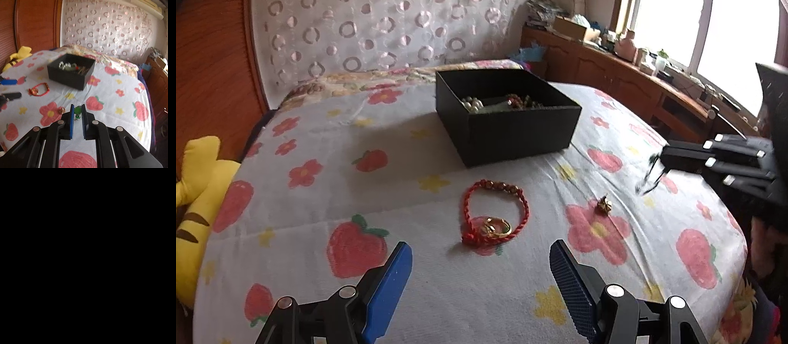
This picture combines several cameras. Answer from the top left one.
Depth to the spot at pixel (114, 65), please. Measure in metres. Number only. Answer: 1.005
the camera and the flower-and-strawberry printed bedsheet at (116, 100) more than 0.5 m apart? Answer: no
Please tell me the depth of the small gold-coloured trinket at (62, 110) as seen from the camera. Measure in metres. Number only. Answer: 0.179
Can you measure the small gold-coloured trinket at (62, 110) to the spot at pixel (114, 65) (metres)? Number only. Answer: 0.997
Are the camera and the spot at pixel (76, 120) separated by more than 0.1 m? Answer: yes
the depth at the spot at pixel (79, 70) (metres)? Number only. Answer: 0.274
